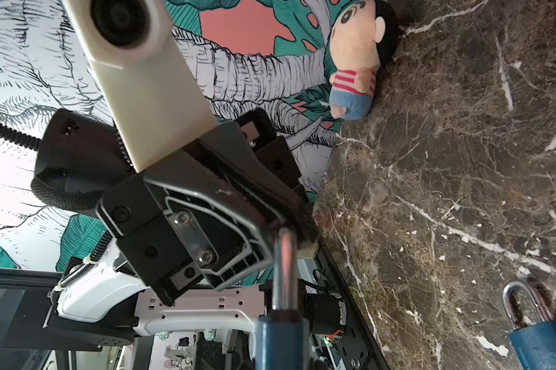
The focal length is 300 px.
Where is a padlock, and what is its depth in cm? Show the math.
Pixel: (546, 356)
Opposite edges: (512, 344), (555, 321)
Apparent size = √((555 − 512)² + (344 − 321)²) = 49 px
Actual size ≈ 3.6 cm
Depth = focal length × actual size ÷ apparent size = 300 × 3.6 ÷ 49 = 22.0 cm
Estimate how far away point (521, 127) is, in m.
0.279
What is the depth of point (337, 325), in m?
0.502
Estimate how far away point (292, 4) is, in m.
0.589
